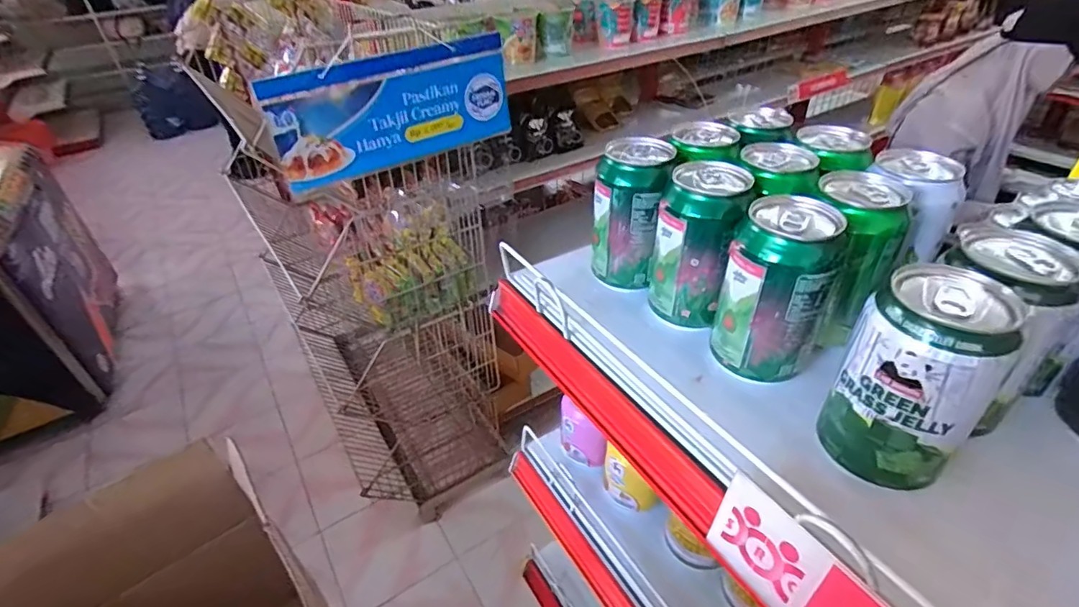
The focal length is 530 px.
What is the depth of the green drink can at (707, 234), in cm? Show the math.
Edges: (721, 161), (666, 322)
Actual size ~ 12.6 cm
Apparent size = sqrt((721 - 666)**2 + (322 - 161)**2) = 170 px
Distance from the camera = focal length * actual size / apparent size = 530 * 12.6 / 170 = 39.3 cm
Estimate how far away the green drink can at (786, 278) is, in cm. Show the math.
Edges: (801, 196), (754, 381)
Actual size ~ 12.4 cm
Apparent size = sqrt((801 - 754)**2 + (381 - 196)**2) = 191 px
Distance from the camera = focal length * actual size / apparent size = 530 * 12.4 / 191 = 34.4 cm
